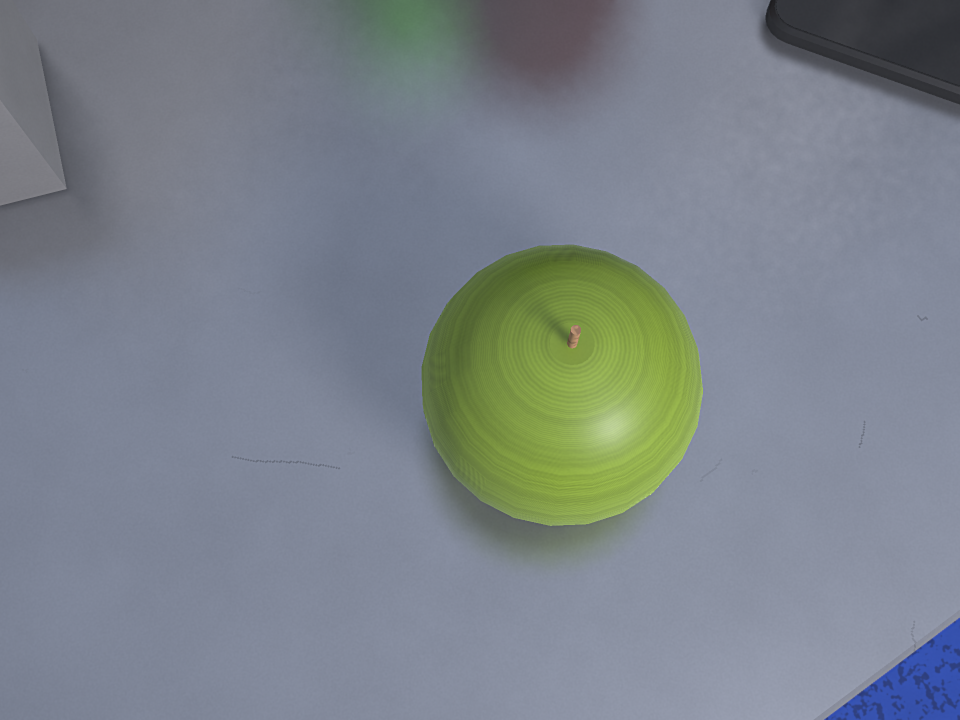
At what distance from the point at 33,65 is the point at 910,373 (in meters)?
0.30

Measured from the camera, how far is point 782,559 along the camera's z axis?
1.093ft

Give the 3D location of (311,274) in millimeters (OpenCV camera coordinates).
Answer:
(-54, -27, 359)

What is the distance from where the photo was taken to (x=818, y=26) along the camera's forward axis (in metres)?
0.38

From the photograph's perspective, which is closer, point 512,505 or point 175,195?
point 512,505

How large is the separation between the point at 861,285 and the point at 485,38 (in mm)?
151

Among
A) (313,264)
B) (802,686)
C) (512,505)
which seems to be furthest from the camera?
(313,264)

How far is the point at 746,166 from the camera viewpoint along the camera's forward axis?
373 millimetres

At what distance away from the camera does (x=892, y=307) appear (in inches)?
14.09

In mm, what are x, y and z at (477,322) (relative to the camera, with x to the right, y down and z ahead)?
(-1, -10, 286)

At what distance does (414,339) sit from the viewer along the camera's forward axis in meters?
0.35

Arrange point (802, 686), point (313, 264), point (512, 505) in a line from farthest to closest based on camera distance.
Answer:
point (313, 264), point (802, 686), point (512, 505)

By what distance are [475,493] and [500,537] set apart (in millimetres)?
36

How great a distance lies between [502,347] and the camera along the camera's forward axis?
280 mm

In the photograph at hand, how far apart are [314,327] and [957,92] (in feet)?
0.74

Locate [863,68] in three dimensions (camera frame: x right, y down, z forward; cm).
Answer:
(13.0, -9.9, 38.2)

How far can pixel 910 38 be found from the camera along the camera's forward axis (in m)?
0.38

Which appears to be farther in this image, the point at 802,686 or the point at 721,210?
the point at 721,210

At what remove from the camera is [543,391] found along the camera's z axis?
10.85 inches

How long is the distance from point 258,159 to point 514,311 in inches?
5.20

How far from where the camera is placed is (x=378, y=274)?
1.179 ft

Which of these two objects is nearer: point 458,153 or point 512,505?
point 512,505

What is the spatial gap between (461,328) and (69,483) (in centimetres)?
13.5
